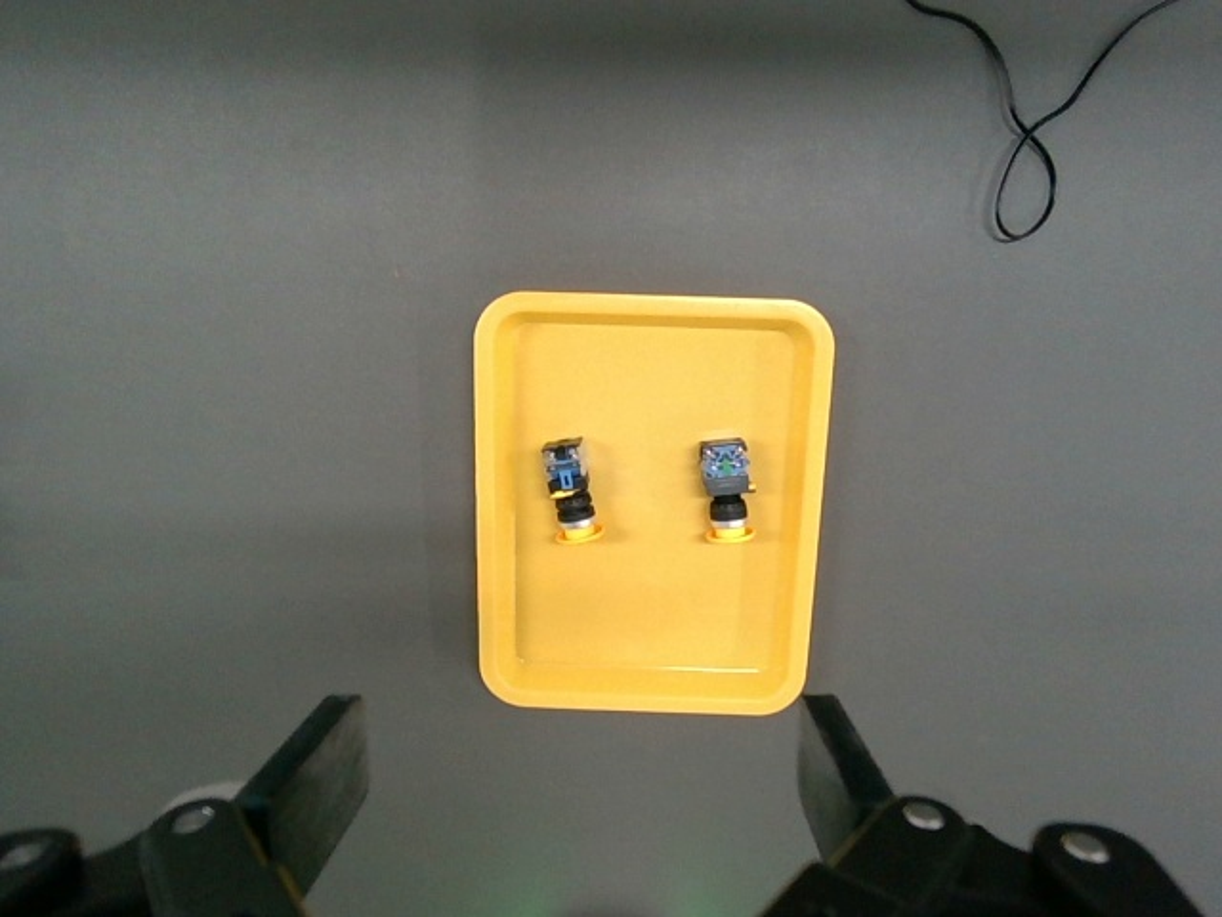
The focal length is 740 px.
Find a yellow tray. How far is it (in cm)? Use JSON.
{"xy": [646, 616], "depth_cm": 61.6}
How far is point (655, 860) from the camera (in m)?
0.666
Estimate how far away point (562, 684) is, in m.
0.614
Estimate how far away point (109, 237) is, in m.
0.565
